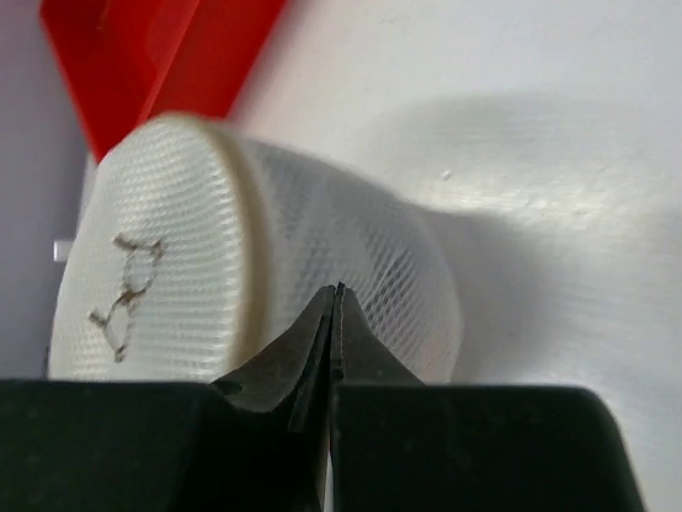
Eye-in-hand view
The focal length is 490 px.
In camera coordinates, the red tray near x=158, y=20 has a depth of 58.1 centimetres.
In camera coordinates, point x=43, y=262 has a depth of 72.1 centimetres.
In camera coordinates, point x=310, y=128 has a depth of 37.7 centimetres.
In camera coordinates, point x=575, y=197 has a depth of 23.7 centimetres.
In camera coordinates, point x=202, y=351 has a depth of 16.8 centimetres.
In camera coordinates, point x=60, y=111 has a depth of 70.9 centimetres.
